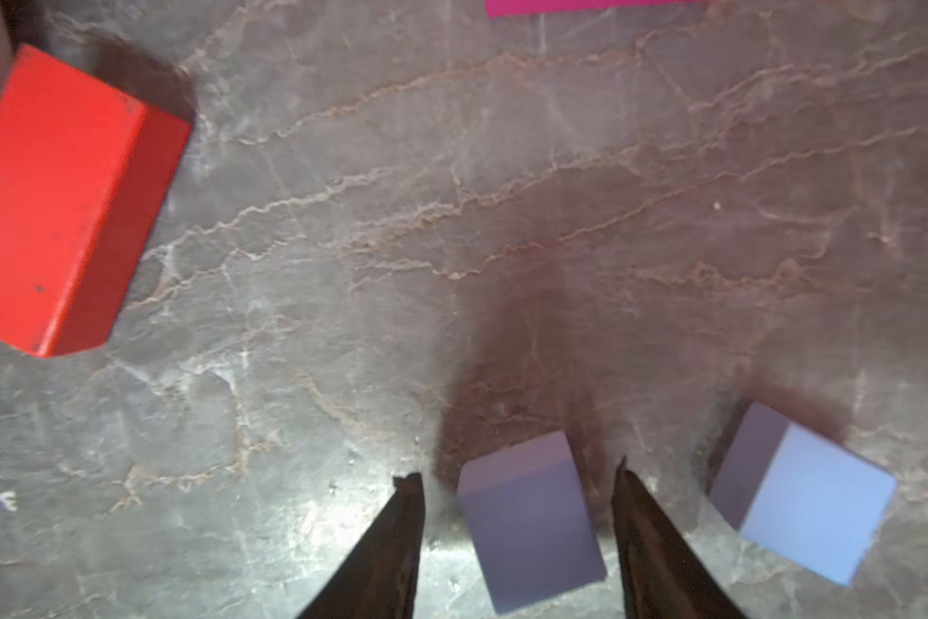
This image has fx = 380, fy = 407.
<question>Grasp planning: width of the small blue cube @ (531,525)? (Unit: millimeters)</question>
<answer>~28 mm</answer>
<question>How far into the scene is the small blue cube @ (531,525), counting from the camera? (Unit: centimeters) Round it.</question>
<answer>~9 cm</answer>
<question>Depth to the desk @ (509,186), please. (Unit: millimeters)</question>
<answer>~102 mm</answer>
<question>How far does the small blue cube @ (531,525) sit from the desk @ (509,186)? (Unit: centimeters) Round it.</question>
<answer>~8 cm</answer>
